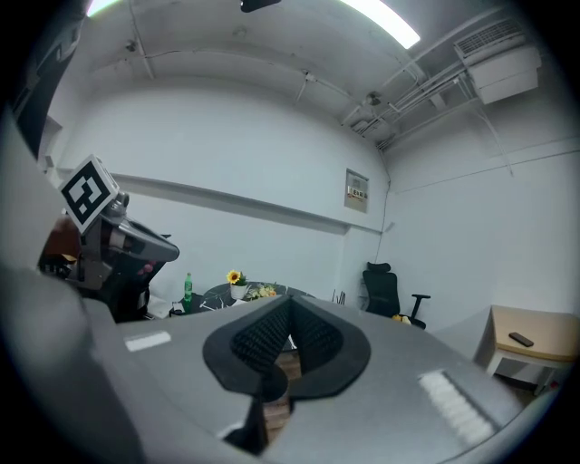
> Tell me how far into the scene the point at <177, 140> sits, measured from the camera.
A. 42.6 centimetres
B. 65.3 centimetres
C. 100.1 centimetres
C
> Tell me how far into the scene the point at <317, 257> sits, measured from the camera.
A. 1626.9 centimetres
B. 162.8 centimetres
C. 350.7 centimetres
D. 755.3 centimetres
B
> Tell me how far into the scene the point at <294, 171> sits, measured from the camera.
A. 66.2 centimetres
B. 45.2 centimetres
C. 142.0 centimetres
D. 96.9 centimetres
C
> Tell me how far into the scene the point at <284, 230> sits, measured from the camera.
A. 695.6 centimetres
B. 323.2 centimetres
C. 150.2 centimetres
C
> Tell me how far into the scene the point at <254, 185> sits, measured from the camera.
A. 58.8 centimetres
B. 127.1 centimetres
B
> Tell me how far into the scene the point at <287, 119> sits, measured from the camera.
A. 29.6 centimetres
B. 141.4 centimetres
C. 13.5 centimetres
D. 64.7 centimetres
B
